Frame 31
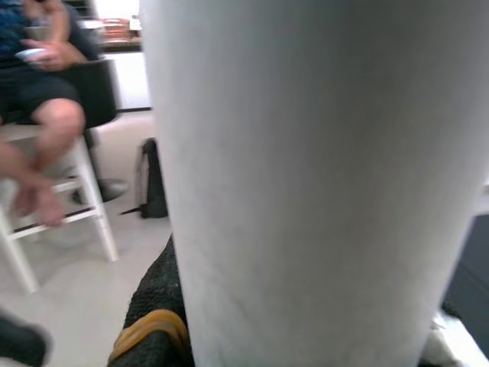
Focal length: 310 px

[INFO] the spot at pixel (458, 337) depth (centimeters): 6.2
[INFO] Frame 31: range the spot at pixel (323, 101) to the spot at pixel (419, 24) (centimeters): 1.3
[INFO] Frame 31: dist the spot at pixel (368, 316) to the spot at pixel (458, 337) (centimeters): 2.5
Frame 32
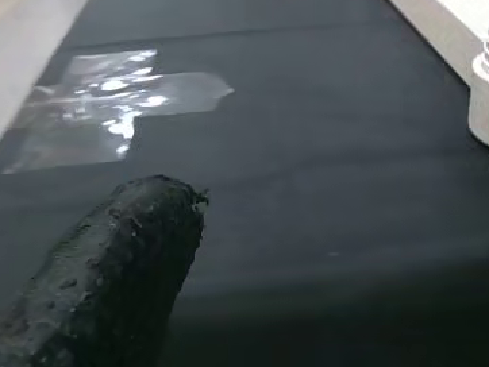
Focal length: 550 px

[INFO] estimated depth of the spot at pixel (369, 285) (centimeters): 20.0
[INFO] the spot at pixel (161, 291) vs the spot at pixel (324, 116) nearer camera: spot at pixel (161, 291)
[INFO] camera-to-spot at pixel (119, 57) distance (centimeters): 39.4
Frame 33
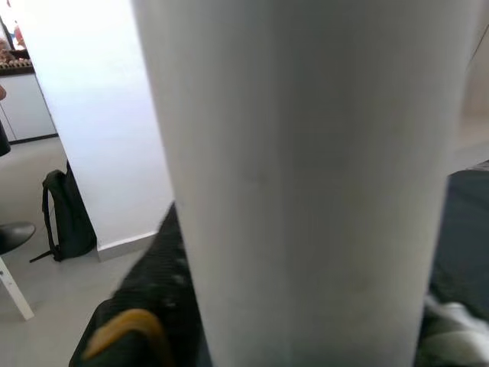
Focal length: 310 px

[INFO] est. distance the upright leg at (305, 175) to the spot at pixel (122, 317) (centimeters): 5.0
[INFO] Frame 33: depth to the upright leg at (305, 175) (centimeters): 5.0
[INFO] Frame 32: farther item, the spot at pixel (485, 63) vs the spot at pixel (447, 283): spot at pixel (485, 63)
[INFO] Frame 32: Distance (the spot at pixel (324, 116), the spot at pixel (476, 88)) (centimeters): 8.5
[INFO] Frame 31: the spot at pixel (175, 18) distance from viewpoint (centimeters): 4.2
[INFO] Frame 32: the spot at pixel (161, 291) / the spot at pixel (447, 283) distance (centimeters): 14.3
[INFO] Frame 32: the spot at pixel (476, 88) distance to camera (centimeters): 25.0
